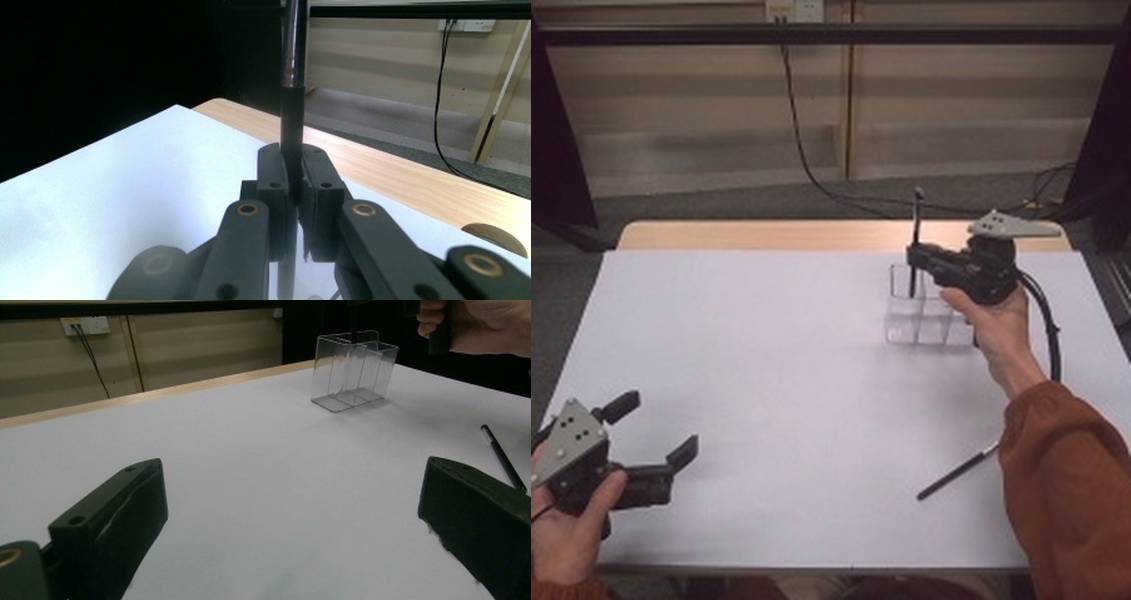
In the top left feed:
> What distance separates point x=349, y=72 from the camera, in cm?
about 140.5 centimetres
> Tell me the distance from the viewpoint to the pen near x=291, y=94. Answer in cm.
about 9.0 centimetres
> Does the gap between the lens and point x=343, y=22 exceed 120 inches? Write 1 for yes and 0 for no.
0
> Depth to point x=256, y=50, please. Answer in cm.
about 115.0 centimetres
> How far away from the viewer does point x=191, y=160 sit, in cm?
about 39.4 centimetres
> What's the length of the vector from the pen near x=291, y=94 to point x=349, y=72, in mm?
about 1436 millimetres
